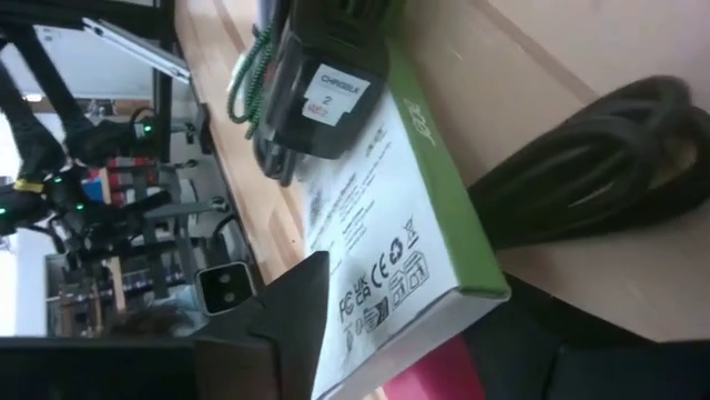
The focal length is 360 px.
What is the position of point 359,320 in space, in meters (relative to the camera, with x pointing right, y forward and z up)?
(0.001, 0.100, -0.033)

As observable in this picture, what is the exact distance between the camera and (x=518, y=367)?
0.229 feet

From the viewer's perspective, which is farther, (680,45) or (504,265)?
(504,265)

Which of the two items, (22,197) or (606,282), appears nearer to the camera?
(606,282)

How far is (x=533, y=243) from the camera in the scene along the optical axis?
9.9 cm

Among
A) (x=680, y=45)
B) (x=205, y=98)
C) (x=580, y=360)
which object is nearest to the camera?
(x=580, y=360)

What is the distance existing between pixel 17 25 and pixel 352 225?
70.1cm

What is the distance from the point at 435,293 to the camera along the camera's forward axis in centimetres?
7.6

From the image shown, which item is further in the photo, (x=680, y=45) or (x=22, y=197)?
(x=22, y=197)

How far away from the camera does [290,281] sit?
3.21 inches

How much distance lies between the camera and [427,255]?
81 millimetres

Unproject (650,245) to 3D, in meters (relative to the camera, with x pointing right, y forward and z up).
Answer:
(0.071, 0.086, -0.010)

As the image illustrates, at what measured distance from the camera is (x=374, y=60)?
0.106m

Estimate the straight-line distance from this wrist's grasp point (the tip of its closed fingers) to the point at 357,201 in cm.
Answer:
2.2

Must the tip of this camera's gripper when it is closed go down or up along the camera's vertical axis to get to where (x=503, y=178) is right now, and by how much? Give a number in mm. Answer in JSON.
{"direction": "up", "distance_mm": 25}

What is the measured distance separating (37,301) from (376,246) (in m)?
4.855

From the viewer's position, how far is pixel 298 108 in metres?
0.109

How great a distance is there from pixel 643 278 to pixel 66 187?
0.742 metres

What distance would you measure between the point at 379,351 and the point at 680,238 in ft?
0.245

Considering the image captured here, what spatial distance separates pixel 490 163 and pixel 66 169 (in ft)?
2.338

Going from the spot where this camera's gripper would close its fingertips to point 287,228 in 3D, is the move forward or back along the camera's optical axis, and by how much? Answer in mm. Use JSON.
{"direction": "forward", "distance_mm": 152}

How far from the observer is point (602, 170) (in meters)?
0.075

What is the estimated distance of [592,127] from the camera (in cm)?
7.5

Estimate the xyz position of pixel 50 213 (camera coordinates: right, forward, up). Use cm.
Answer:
(-49.8, 57.9, -1.8)

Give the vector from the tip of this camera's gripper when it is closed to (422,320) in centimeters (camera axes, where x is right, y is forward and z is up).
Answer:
(0.4, -2.9, -0.8)

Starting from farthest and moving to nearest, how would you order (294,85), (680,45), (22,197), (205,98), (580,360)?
1. (22,197)
2. (205,98)
3. (294,85)
4. (680,45)
5. (580,360)

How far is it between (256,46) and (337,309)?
12.6 cm
